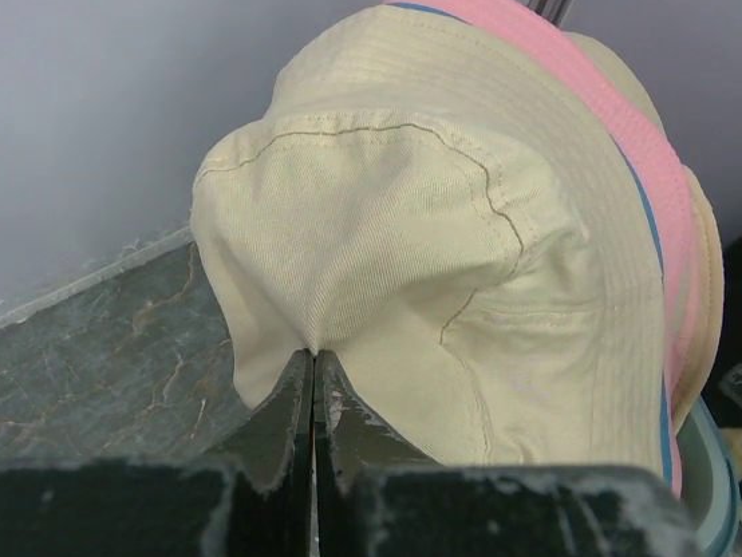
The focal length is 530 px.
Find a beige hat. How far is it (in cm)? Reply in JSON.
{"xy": [426, 214], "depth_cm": 14.7}
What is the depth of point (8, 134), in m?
0.332
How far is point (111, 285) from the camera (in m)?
0.473
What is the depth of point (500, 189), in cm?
14.9
